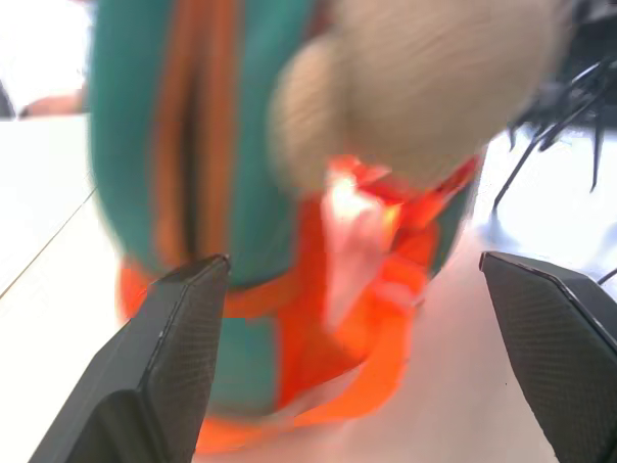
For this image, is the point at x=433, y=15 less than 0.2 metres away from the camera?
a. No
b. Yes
b. Yes
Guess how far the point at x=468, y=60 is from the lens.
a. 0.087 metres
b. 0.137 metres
a. 0.087 metres
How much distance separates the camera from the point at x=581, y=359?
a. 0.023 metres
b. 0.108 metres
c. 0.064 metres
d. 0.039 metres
c. 0.064 metres
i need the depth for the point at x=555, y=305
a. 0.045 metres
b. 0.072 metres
b. 0.072 metres
